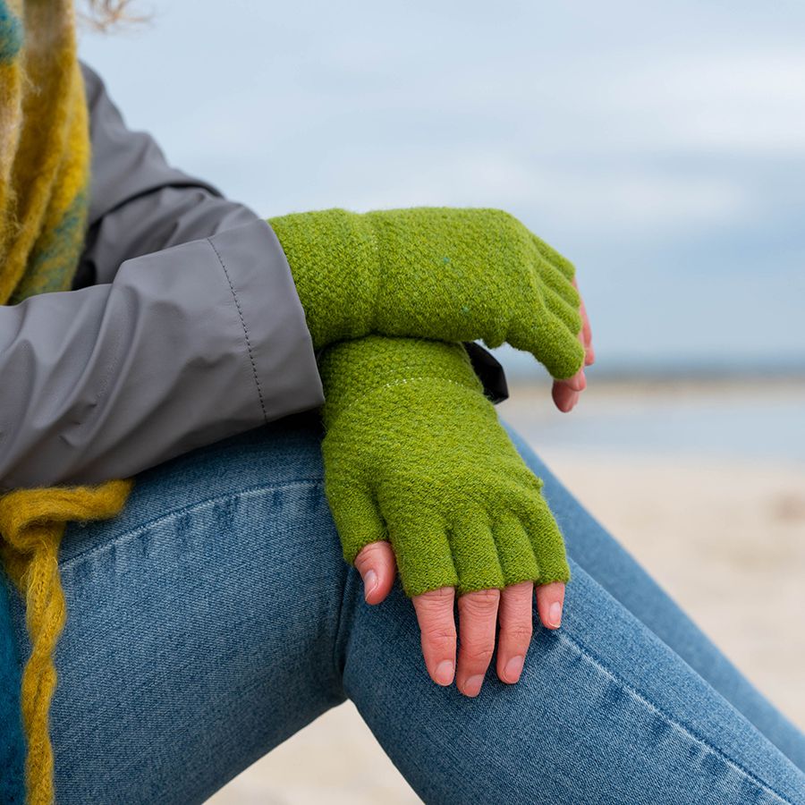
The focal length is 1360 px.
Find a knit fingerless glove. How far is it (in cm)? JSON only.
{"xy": [434, 279], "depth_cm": 78.2}
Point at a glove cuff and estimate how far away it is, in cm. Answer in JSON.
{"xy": [387, 368], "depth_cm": 78.2}
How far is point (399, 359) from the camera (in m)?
0.79
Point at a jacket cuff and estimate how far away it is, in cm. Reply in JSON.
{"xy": [270, 318], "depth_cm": 76.2}
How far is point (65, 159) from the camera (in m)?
0.90
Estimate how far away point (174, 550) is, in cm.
74.5
